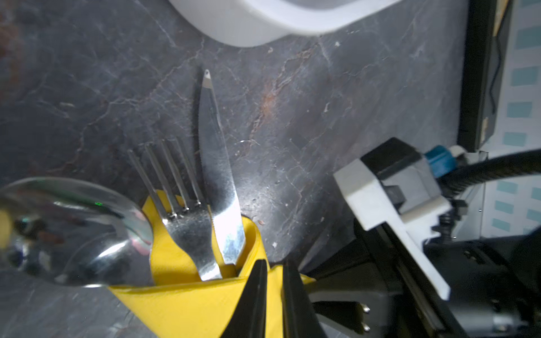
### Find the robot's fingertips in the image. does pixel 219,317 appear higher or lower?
Lower.

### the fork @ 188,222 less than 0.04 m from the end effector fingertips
No.

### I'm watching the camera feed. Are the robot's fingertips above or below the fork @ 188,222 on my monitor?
Below.

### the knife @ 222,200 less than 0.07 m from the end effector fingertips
Yes.

